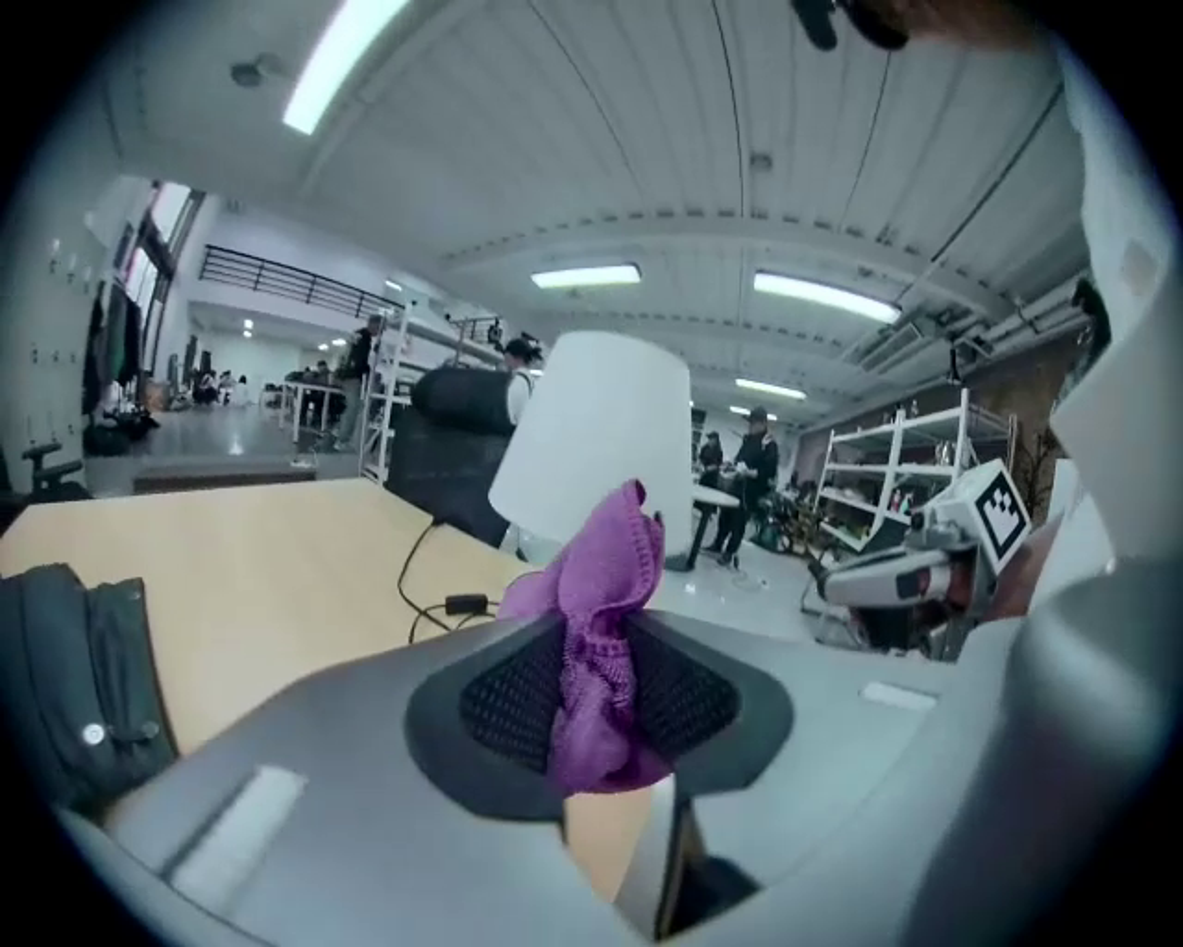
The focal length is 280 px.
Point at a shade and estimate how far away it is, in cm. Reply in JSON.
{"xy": [605, 418], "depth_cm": 20.1}
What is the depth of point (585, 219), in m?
1.95
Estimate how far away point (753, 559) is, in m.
3.06
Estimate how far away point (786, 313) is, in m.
2.54
